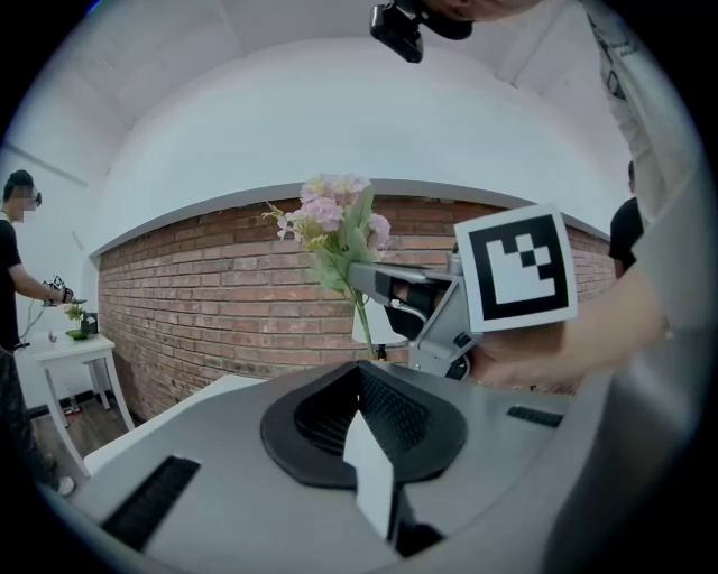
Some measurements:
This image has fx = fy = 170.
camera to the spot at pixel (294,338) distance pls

It's roughly 573 millimeters from the lens.

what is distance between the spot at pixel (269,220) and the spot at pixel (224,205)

200 millimeters or so.

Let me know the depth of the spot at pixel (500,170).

Somewhere near 479 millimeters.

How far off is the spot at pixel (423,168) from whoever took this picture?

Looks like 472 millimeters.

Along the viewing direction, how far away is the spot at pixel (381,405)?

It's about 77 millimeters away.

